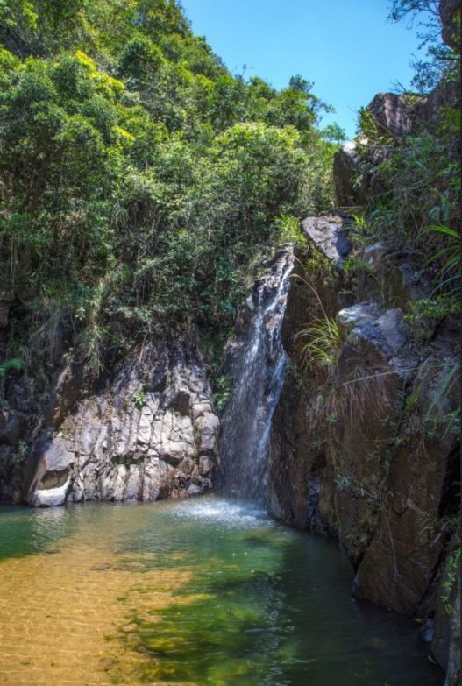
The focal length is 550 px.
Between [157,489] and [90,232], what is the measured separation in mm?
6483

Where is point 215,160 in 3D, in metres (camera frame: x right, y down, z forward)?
(-0.47, -5.43, 16.48)

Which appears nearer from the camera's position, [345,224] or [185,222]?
[345,224]

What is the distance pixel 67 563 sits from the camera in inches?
261

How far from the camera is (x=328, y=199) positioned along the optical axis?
1373 cm

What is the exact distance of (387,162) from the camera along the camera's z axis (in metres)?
6.32

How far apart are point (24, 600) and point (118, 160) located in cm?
1010

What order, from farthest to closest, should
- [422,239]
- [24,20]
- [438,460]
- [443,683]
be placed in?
[24,20]
[422,239]
[438,460]
[443,683]

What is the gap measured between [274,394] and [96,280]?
613 cm

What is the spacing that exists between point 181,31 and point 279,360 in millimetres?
22343

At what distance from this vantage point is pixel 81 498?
36.9 ft

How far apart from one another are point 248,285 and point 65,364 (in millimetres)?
4656

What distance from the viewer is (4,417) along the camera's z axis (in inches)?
479

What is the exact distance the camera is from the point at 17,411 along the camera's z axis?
12273 mm

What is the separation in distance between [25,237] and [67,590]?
30.3ft

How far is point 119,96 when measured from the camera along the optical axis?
58.0 ft

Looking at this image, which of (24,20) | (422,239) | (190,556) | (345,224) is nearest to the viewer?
(422,239)

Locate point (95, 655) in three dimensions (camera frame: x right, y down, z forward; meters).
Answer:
(-1.03, 2.37, 4.19)

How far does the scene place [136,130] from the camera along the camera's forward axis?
15.4 metres

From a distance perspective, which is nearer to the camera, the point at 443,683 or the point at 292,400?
the point at 443,683

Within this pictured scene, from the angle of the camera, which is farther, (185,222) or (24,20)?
(24,20)

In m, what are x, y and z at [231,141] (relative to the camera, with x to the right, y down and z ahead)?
(0.00, -5.42, 14.86)

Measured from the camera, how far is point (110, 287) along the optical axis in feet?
45.2
